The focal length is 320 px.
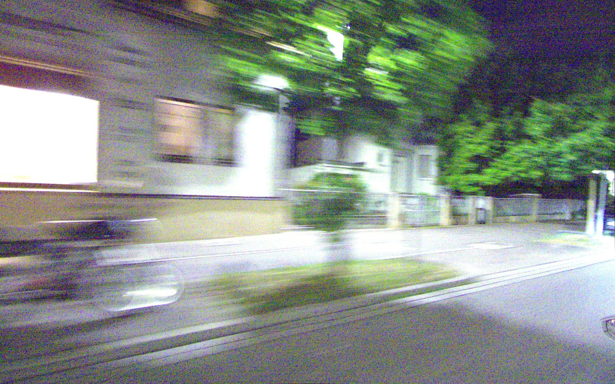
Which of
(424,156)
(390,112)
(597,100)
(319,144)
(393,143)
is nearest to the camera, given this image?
(390,112)

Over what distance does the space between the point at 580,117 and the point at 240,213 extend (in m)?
11.4

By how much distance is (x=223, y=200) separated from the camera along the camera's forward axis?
27.0 ft

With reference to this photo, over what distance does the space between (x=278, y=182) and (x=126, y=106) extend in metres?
4.09

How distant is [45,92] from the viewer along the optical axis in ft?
21.9

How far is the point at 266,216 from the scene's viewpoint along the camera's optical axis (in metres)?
8.86

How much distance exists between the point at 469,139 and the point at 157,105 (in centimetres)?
1266

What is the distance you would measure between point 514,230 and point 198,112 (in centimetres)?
1146

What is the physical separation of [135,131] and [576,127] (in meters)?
13.4

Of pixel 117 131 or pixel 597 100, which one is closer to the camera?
pixel 117 131

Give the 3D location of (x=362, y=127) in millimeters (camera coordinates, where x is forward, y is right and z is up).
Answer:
(5229, 872, 1070)

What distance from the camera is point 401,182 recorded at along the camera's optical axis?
18995 millimetres

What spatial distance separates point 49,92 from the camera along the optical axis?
22.2 feet

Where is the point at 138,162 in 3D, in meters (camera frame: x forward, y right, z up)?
(7.21, -3.92, 0.70)

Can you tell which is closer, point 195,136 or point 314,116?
point 314,116

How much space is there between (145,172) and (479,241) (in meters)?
9.11

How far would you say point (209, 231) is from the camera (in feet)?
26.3

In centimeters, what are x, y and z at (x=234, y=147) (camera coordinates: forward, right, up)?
(868, -207, 125)

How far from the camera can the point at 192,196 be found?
7.81m

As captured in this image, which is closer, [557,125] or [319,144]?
[557,125]

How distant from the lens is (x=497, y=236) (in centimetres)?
1008

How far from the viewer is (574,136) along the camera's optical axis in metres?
9.12

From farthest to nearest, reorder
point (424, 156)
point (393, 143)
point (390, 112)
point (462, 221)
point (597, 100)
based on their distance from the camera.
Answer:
point (424, 156), point (462, 221), point (597, 100), point (393, 143), point (390, 112)
